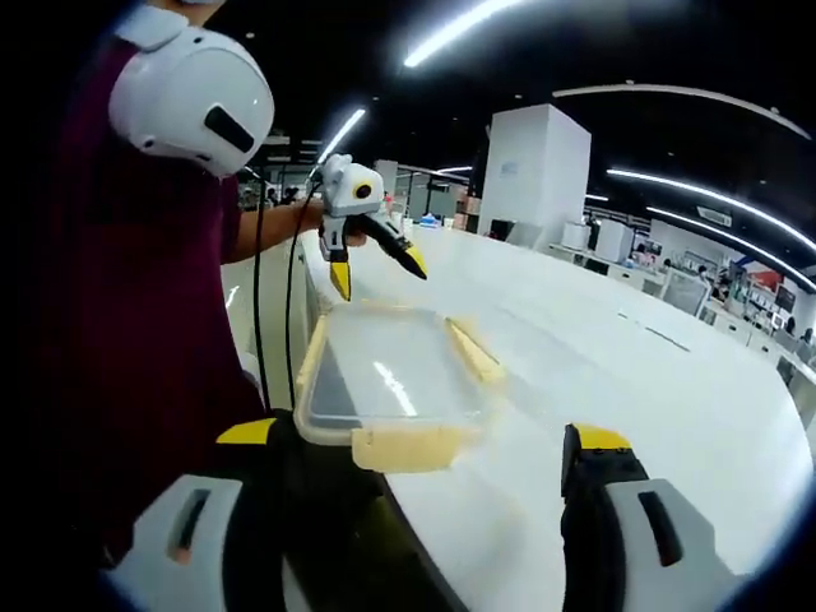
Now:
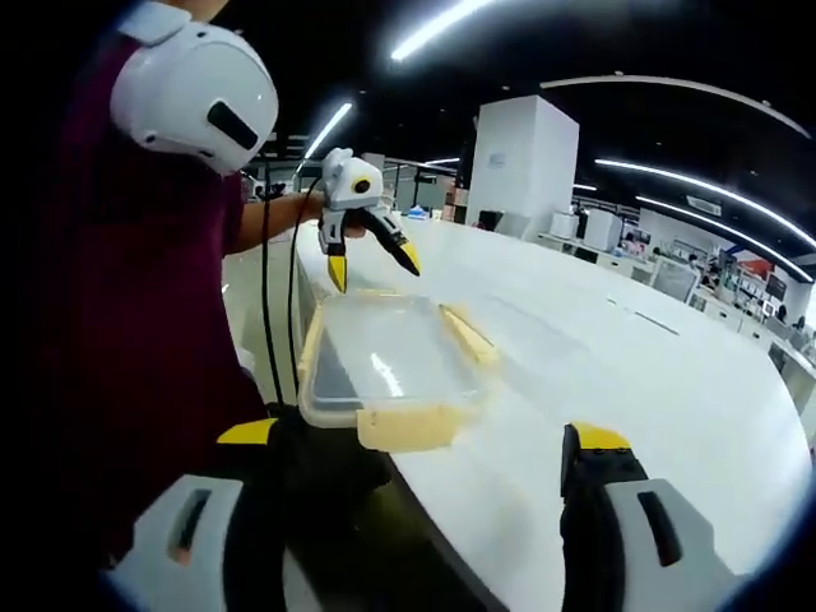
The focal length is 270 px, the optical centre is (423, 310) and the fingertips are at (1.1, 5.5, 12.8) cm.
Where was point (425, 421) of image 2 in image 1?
[423, 442]
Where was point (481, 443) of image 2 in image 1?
[483, 462]
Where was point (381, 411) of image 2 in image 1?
[378, 430]
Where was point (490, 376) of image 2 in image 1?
[494, 395]
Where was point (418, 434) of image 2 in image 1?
[416, 455]
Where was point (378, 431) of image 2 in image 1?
[373, 451]
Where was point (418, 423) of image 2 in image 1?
[416, 444]
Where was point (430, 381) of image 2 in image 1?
[433, 398]
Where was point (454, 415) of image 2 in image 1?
[455, 435]
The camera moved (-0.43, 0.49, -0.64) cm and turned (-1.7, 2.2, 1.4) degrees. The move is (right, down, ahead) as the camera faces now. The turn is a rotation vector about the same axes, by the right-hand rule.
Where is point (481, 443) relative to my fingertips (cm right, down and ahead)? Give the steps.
In image 1: (483, 462)
Lens distortion: too large to triangulate
Estimated depth ≈ 15.1 cm
Right of the camera ≈ 3.6 cm
Down from the camera ≈ 8.3 cm
Offset = (right, down, depth) - fingertips = (3.6, 8.3, 15.1) - (1.1, 5.5, 12.8) = (2.5, 2.8, 2.3) cm
Between the fingers? no
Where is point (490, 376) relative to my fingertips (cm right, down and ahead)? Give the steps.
In image 1: (494, 395)
Lens distortion: small
Without the rotation = (494, 395) rotated by (1.7, -2.2, -1.4) degrees = (484, 384)
Shift in y = 384 - 376 = 8 px, too small to triangulate
Estimated depth ≈ 21.8 cm
Right of the camera ≈ 5.6 cm
Down from the camera ≈ 5.6 cm
Offset = (right, down, depth) - fingertips = (5.6, 5.6, 21.8) - (1.1, 5.5, 12.8) = (4.5, 0.1, 9.0) cm
Between the fingers? no
